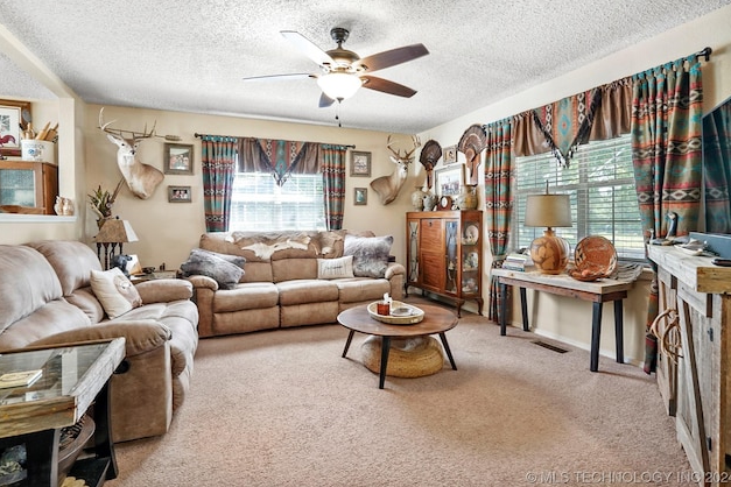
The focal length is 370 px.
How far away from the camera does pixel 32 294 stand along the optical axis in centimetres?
206

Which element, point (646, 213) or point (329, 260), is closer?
point (646, 213)

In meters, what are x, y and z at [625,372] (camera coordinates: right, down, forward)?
(1.98, 0.98, 2.85)

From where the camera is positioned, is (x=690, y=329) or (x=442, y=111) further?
(x=442, y=111)

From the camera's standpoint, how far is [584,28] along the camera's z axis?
266 cm

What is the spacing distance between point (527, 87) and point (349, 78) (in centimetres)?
228

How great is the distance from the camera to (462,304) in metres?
4.67

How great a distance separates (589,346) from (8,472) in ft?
12.7

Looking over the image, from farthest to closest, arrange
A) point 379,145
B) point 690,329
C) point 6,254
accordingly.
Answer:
point 379,145 > point 6,254 > point 690,329

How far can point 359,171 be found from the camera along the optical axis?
18.6ft

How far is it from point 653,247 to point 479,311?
2.46 metres

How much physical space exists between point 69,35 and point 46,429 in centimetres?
295

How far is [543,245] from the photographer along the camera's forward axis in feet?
11.1

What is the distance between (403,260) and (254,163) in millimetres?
2673

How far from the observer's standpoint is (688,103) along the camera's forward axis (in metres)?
2.58

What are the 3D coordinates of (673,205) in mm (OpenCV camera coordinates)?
(2155, -266, 2610)

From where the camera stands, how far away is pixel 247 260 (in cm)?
457

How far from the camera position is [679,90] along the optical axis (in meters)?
2.58

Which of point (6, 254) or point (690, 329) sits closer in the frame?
point (690, 329)

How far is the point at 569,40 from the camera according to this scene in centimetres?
283

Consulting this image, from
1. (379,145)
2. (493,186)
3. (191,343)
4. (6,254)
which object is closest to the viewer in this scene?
(6,254)

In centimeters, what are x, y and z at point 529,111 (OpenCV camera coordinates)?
(169, -136, 384)

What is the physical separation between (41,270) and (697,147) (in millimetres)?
4291
